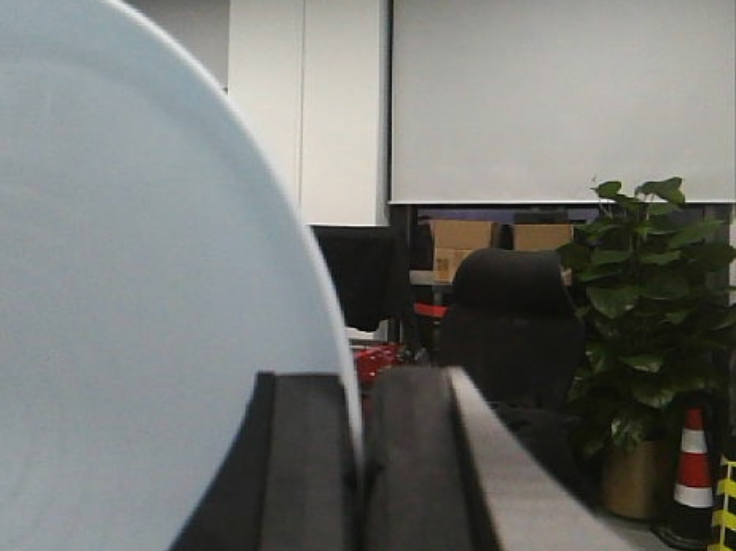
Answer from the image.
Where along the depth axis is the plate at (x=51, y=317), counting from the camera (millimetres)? 160 mm
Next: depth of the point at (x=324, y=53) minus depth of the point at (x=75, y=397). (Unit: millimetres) 3371 mm
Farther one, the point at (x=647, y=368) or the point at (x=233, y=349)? the point at (x=647, y=368)
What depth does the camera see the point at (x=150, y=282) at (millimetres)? 150 mm
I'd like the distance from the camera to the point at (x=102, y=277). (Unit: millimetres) 155 mm
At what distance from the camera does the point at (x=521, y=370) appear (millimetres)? 1886 mm
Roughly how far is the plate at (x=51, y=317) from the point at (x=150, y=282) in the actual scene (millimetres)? 26 mm
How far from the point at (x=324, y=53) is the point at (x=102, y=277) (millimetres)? 3529 mm
